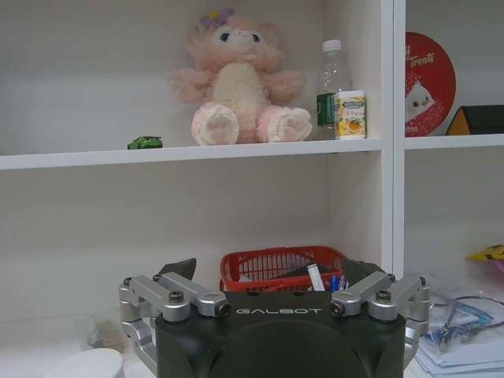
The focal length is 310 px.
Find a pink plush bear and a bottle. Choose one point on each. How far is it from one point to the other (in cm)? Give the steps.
Pink plush bear: at (237, 53), depth ≈ 55.8 cm
Bottle: at (333, 79), depth ≈ 55.2 cm
Difference in the image plane ≈ 17.9 cm
Depth difference = 55.8 − 55.2 = 0.6 cm
Distance = √(difference in the image plane² + depth difference²) = √(17.9² + 0.6²) = 17.9 cm
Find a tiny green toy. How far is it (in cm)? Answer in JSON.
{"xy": [142, 142], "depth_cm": 50.6}
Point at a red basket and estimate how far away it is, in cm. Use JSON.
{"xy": [263, 265], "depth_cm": 71.3}
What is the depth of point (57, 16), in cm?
61.7
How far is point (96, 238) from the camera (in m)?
0.68
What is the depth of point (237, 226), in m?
0.71
